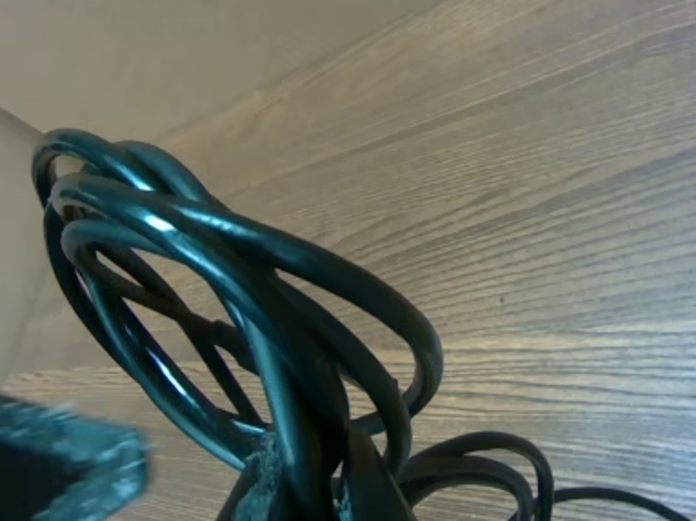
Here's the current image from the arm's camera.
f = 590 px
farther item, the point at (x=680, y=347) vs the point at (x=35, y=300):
the point at (x=35, y=300)
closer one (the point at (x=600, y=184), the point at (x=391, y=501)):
the point at (x=391, y=501)
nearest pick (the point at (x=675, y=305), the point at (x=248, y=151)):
the point at (x=675, y=305)
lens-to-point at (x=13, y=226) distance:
0.991 m
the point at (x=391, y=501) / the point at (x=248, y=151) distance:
0.697 m
